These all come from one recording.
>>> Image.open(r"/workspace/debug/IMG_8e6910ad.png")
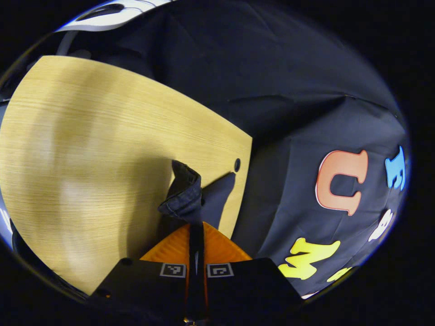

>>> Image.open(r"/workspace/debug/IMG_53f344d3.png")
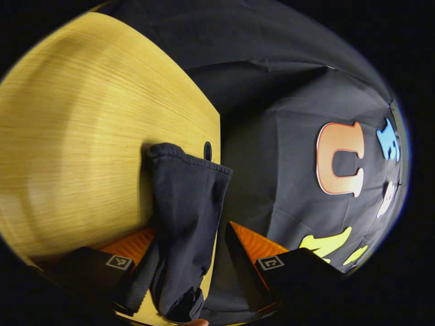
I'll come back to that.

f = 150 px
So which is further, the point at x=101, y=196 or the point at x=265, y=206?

The point at x=265, y=206

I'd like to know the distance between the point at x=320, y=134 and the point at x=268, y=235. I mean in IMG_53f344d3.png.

16.4 inches

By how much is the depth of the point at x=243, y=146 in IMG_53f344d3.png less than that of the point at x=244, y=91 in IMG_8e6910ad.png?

8.6 inches

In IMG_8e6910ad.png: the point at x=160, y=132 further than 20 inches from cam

No

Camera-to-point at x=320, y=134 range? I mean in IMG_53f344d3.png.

15.0 inches

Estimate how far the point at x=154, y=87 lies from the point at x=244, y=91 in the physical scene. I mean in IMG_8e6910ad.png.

22.5 inches

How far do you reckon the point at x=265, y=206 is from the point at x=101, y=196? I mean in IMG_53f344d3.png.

17.3 inches

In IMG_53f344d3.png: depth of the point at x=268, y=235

16.6 inches

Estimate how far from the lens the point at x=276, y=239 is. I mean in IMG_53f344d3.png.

16.5 inches

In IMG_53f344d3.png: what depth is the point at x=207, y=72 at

18.6 inches

